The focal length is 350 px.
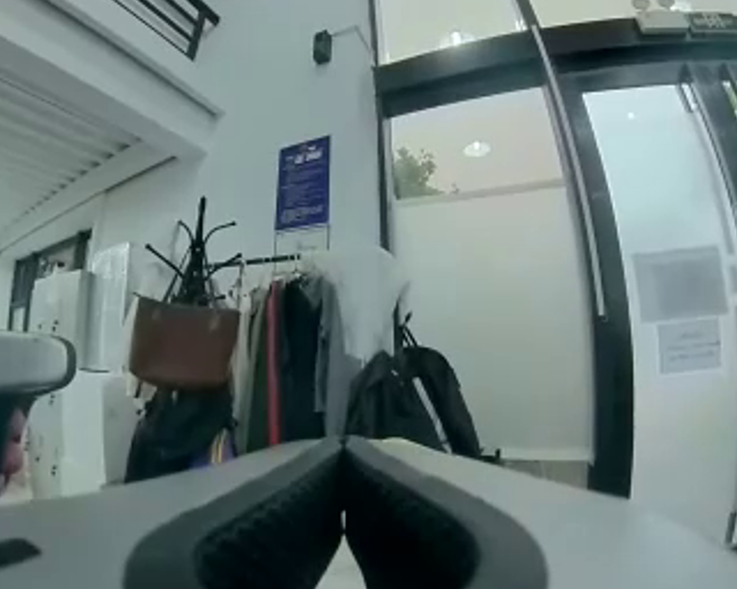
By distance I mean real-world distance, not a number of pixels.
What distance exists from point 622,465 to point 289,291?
152.5cm

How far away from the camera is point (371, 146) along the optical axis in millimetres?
1695

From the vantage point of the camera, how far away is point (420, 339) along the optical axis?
1647 millimetres

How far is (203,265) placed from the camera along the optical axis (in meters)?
1.211

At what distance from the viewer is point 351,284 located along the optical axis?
4.160 feet

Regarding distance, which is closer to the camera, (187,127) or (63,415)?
(63,415)

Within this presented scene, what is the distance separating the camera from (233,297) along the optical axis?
1.248 meters

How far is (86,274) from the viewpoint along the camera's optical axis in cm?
160.5

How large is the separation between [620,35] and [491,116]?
2.707ft

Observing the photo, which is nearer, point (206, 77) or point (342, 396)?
point (342, 396)

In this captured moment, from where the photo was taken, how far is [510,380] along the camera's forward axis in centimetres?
147.4

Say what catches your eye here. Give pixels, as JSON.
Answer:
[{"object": "glass doors", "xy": [680, 311]}]

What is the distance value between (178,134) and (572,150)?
2.064m

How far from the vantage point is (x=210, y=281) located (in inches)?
47.61

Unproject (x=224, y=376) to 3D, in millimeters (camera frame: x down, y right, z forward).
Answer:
(264, -453, 1038)

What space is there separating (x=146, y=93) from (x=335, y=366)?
1766 mm

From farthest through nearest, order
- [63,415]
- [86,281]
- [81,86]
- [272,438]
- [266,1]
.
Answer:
1. [266,1]
2. [86,281]
3. [63,415]
4. [81,86]
5. [272,438]

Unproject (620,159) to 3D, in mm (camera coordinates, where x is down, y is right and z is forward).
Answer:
(-601, 1172, 1357)
